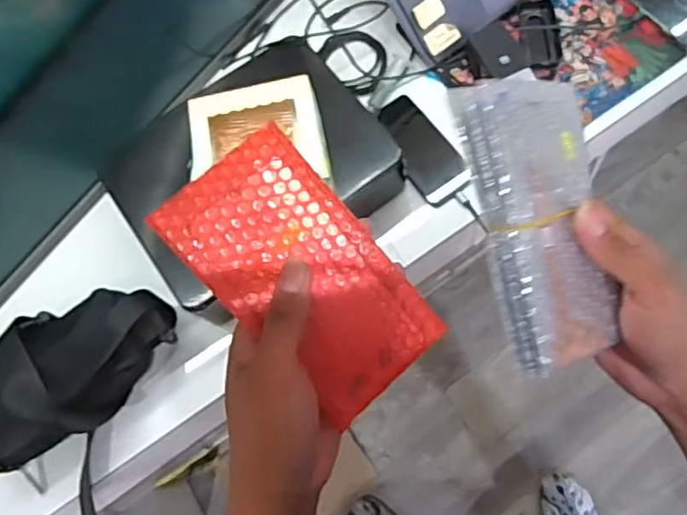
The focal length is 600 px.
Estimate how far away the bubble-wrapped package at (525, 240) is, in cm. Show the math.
Opposite edges: (508, 77), (576, 361)
Physical size ≈ 17.4 cm
Size in pixels = √((576 - 508)² + (361 - 77)²) = 292 px
Depth = focal length · physical size / size in pixels = 600 · 17.4 / 292 = 35.8 cm
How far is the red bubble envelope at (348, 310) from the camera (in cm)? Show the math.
Opposite edges: (206, 171), (395, 380)
Physical size ≈ 16.9 cm
Size in pixels = √((395 - 206)² + (380 - 171)²) = 282 px
Depth = focal length · physical size / size in pixels = 600 · 16.9 / 282 = 36.0 cm
